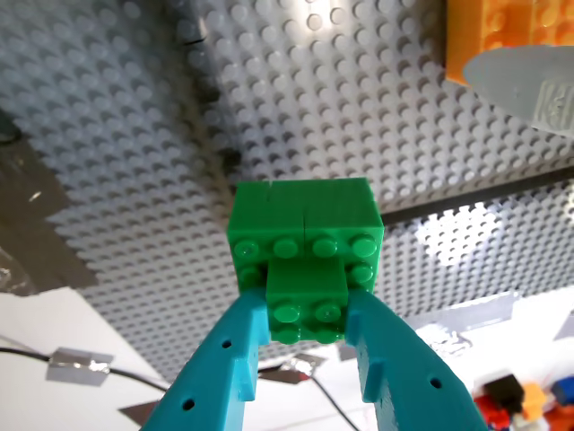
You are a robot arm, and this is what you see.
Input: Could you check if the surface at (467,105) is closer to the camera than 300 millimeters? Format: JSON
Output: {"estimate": true}
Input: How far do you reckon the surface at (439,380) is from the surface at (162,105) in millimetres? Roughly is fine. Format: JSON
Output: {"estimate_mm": 116}
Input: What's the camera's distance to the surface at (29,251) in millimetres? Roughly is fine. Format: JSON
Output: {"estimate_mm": 157}
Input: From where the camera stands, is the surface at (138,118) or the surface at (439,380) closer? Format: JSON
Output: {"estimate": "surface at (439,380)"}
